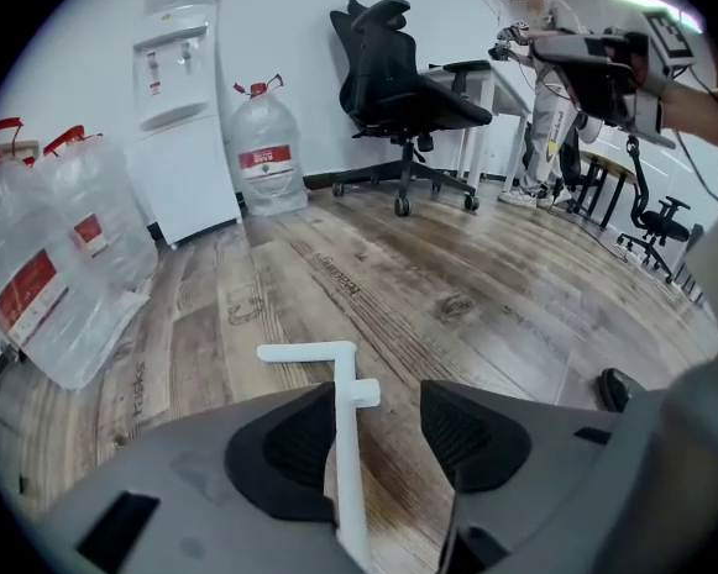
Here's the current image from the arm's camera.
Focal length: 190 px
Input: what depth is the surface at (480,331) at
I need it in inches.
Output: 9.5 in
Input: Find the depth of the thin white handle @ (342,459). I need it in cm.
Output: 11.9 cm
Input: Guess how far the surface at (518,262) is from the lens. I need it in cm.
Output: 38.8 cm
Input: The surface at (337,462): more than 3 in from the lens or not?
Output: yep
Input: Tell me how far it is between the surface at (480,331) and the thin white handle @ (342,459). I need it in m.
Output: 0.243 m
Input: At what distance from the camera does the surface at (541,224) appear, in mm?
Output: 664 mm
